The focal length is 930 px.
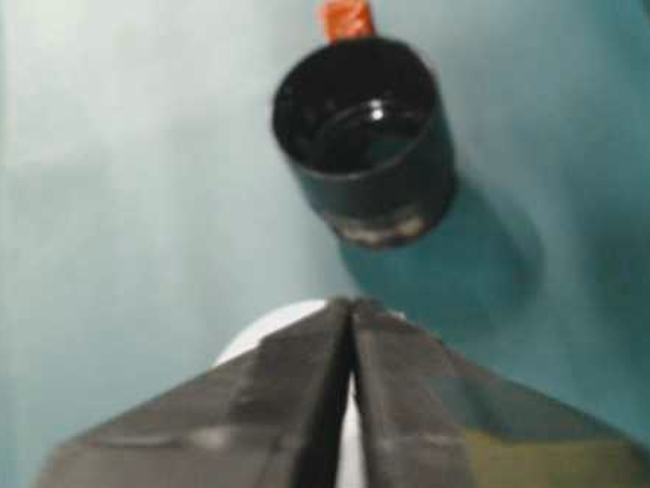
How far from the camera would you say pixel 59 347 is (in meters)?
0.437

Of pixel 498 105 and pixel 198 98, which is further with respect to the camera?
pixel 198 98

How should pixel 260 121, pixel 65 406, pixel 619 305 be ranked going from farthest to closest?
pixel 260 121 → pixel 65 406 → pixel 619 305

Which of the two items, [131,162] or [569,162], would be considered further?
[131,162]

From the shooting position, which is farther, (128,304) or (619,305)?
(128,304)

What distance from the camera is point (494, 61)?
1.482ft

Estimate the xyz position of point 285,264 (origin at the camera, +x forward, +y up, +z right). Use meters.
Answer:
(0.426, -0.010, -0.018)

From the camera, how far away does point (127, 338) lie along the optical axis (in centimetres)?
42.9

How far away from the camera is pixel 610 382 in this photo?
357mm

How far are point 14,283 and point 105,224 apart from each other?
53mm

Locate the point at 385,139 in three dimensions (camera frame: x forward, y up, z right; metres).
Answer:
(0.435, 0.048, 0.028)

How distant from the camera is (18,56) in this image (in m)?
0.545

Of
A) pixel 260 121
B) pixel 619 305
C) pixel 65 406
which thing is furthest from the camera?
pixel 260 121

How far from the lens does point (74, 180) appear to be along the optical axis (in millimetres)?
487

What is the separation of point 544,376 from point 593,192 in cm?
8.9

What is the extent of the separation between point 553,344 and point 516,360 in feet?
0.054

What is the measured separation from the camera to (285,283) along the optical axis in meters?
0.421

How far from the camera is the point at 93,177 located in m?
0.484

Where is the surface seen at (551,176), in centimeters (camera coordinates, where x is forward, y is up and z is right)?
(41.1, 3.1, 10.1)

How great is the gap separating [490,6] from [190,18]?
0.165 metres

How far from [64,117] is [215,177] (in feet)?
0.345

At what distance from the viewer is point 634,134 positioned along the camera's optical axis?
0.410 meters

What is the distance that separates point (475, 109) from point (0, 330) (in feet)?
0.822
